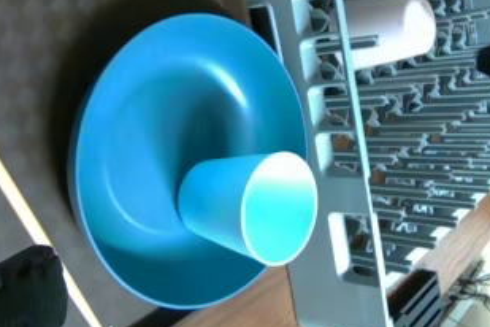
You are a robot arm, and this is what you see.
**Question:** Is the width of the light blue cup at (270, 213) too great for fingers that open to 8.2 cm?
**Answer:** no

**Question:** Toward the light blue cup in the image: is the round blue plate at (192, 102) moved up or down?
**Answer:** down

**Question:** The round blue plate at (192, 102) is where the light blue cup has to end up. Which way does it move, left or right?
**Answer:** left

